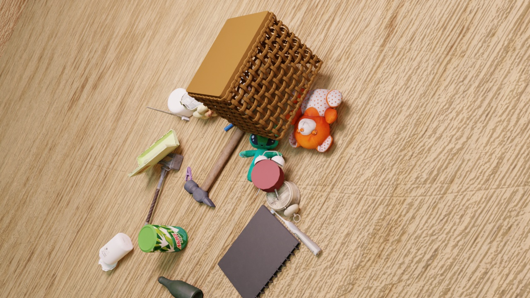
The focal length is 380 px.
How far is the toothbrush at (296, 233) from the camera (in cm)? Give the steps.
Edge pixels: (271, 209), (318, 254)
True span parallel to the image plane ≈ 17.5 cm
Span in pixels = √((318 - 271)² + (254 - 209)²) = 65 px
Depth = focal length × true span / span in pixels = 380 × 17.5 / 65 = 102.3 cm
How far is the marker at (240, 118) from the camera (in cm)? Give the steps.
Edge pixels: (228, 111), (255, 128)
True span parallel to the image plane ≈ 10.5 cm
Span in pixels = √((255 - 228)² + (128 - 111)²) = 32 px
Depth = focal length × true span / span in pixels = 380 × 10.5 / 32 = 124.7 cm
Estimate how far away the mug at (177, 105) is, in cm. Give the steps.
Edge pixels: (180, 87), (180, 115)
True span parallel to the image plane ≈ 9.8 cm
Span in pixels = 115 - 87 = 28 px
Depth = focal length × true span / span in pixels = 380 × 9.8 / 28 = 133.0 cm
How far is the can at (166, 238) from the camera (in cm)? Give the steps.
Edge pixels: (137, 238), (188, 238)
True span parallel to the image plane ≈ 15.8 cm
Span in pixels = 188 - 137 = 51 px
Depth = focal length × true span / span in pixels = 380 × 15.8 / 51 = 117.7 cm
